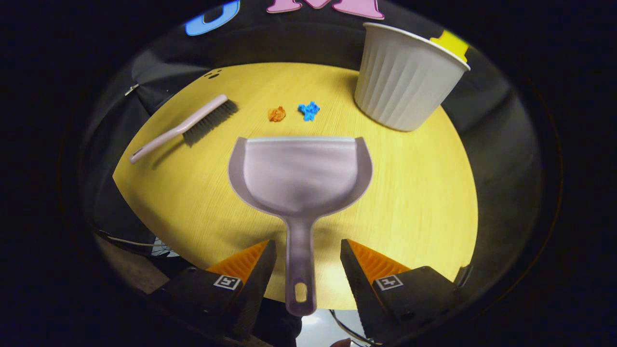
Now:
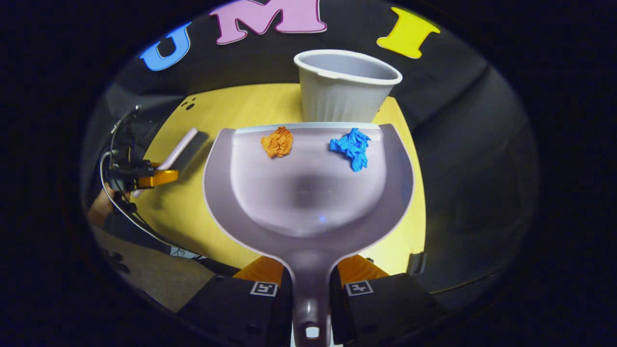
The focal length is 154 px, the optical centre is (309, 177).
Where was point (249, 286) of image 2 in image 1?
on the gripper
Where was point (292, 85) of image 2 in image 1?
[333, 67]
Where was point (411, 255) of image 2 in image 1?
[461, 268]
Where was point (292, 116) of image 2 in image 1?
[337, 91]
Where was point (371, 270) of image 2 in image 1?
on the gripper
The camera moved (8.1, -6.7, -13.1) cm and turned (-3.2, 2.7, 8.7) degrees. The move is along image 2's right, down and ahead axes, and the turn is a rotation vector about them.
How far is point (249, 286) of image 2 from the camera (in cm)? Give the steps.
In image 1: it moves with the camera, so can't triangulate
Depth by eye ≈ 6.1 cm
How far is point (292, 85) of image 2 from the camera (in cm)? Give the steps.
In image 1: (333, 67)
Lens distortion: too large to triangulate
Depth by eye ≈ 59.4 cm
